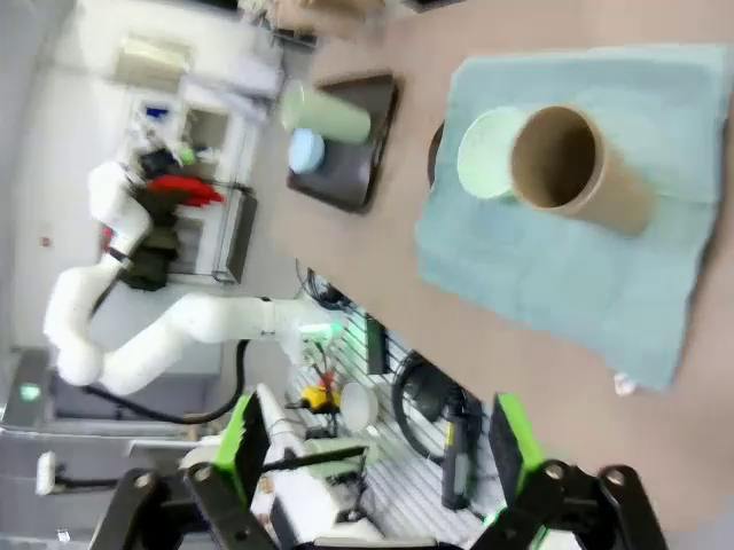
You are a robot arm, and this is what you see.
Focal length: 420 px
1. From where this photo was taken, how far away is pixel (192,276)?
Approx. 4.255 meters
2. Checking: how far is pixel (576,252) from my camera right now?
Approx. 0.419 meters
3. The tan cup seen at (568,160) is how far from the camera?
Approx. 0.337 meters
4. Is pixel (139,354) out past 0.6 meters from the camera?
Yes
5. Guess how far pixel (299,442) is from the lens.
Approx. 1.111 meters
